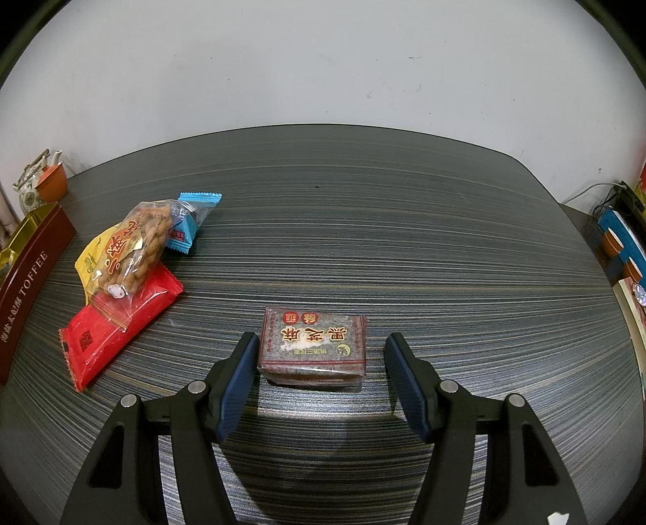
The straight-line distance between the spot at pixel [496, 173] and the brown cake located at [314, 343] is 33.8cm.
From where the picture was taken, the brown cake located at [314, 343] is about 10.6cm away.
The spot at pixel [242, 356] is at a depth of 9.3cm.
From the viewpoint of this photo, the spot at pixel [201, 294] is 14.6cm away.
